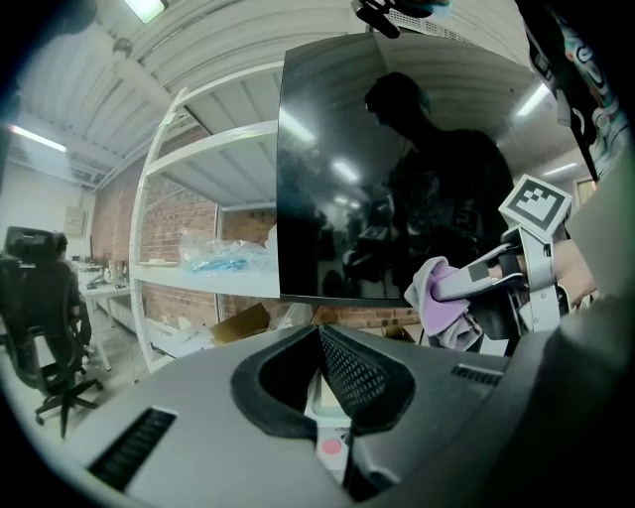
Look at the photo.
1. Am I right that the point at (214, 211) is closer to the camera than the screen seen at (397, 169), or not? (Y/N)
N
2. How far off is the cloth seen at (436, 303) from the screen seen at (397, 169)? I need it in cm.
21.3
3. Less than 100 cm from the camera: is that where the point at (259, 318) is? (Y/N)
Y
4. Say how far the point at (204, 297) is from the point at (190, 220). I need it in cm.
69.6
